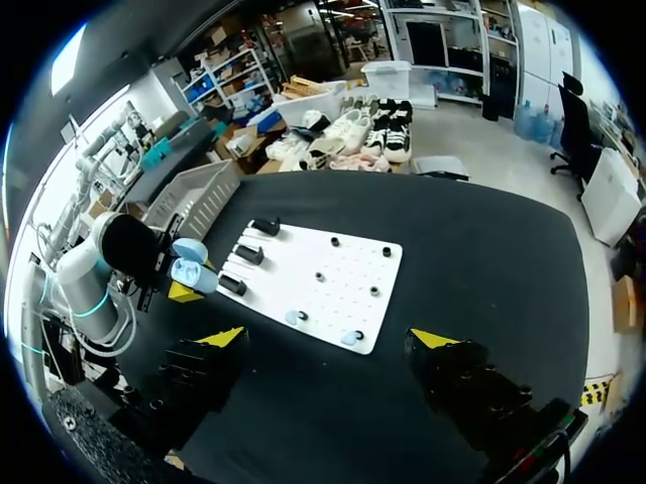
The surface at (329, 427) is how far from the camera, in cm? 19.8 cm from the camera.
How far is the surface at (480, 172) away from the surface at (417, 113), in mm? It comes to 1265 mm.
